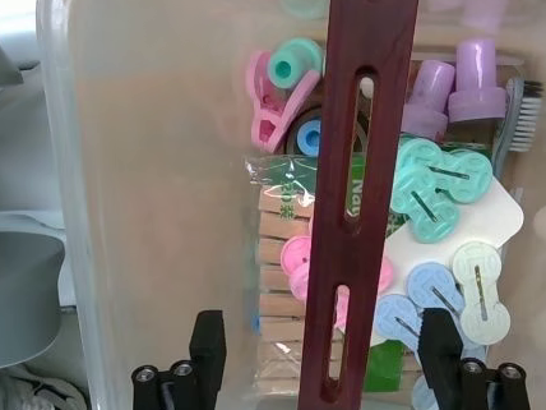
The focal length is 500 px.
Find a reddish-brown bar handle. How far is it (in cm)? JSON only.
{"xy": [371, 28], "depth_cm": 10.2}
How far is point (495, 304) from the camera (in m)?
0.254
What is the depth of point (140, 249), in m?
0.205
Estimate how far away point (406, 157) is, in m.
0.226
